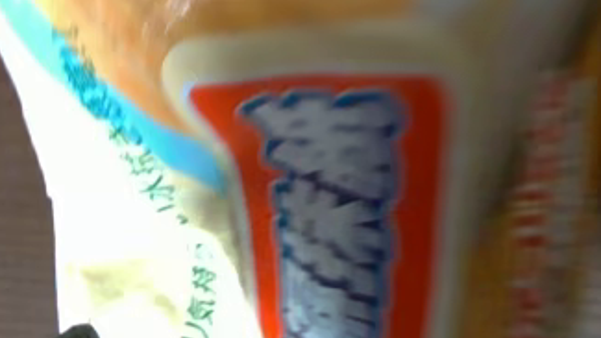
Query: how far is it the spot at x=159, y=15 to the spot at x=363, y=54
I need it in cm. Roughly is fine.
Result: 3cm
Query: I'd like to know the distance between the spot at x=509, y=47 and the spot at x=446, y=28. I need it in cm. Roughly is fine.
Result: 1cm
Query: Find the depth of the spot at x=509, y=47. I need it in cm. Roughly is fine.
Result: 8cm
